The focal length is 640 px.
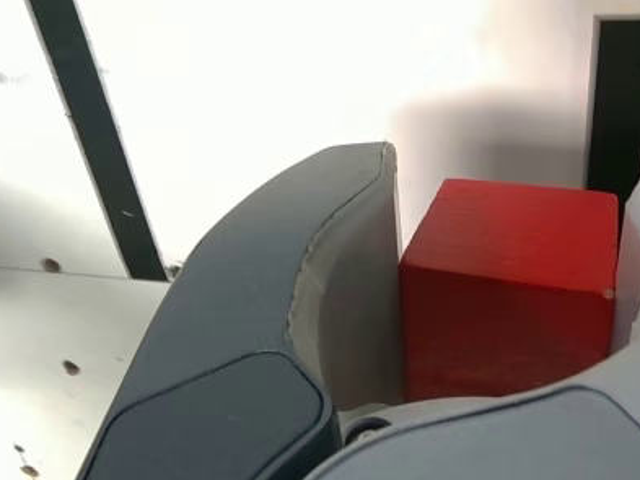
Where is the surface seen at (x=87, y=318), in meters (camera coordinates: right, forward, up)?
(-0.109, 0.317, -0.037)

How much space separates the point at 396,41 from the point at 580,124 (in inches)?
2.48

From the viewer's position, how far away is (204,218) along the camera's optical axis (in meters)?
0.259

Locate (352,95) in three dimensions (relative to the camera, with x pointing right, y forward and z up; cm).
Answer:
(1.1, 20.9, 4.8)

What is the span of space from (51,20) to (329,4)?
0.104 metres

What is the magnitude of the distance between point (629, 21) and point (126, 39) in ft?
0.539

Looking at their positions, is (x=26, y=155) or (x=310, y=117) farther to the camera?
(x=26, y=155)

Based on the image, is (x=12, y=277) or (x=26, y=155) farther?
(x=12, y=277)

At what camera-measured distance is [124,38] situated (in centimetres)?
22.5

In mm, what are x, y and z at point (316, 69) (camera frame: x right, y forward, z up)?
(-1, 207, 56)

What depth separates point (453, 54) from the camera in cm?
19.0

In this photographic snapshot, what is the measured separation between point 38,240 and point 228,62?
5.38 inches

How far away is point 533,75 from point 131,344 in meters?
0.226

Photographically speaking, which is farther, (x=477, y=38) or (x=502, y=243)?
(x=477, y=38)

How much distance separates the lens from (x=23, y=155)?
0.271 meters

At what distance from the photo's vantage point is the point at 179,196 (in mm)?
256

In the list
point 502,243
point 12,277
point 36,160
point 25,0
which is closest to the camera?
point 502,243

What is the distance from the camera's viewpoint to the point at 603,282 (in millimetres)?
107

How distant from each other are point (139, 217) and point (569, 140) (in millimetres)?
172

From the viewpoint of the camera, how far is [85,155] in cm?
26.0

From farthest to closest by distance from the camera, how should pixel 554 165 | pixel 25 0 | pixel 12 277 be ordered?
pixel 12 277 > pixel 25 0 > pixel 554 165

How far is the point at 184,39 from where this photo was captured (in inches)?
8.56

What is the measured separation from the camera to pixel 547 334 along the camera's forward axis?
11.2cm
